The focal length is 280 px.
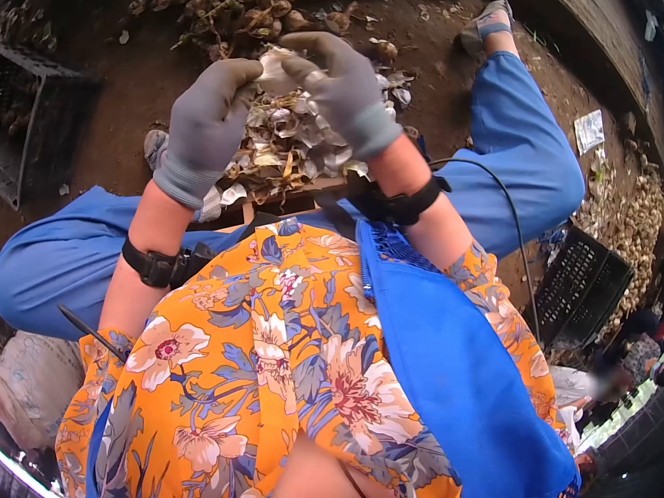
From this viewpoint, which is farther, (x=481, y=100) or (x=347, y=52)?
(x=481, y=100)

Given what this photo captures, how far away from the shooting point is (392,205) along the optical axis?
273 millimetres

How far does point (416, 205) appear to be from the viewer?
10.61 inches

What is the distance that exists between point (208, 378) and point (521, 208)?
1.273 feet

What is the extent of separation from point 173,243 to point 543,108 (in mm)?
568

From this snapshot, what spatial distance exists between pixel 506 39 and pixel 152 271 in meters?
0.736

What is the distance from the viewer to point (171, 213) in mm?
230

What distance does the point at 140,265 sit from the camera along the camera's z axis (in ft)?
0.749

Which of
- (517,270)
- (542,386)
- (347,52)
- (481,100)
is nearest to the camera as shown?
(542,386)

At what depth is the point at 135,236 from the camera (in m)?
0.225

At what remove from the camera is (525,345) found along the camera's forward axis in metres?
0.182

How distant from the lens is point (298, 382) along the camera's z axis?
14.1 cm

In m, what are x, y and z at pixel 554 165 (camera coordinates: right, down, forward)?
(0.324, -0.117, 0.295)

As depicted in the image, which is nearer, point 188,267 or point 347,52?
point 347,52

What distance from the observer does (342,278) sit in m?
0.174

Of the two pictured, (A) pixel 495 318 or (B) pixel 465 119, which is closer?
(A) pixel 495 318

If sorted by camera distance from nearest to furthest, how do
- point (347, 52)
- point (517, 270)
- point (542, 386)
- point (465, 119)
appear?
point (542, 386), point (347, 52), point (465, 119), point (517, 270)

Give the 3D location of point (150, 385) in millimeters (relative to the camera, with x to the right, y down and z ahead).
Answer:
(-112, 85, 129)

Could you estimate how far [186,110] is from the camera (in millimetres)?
188

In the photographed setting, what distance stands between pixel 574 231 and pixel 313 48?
3.658 feet

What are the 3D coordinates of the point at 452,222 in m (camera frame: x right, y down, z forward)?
(0.128, -0.027, 0.275)

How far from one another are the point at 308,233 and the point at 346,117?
0.364 ft

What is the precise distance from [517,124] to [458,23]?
1.198 feet
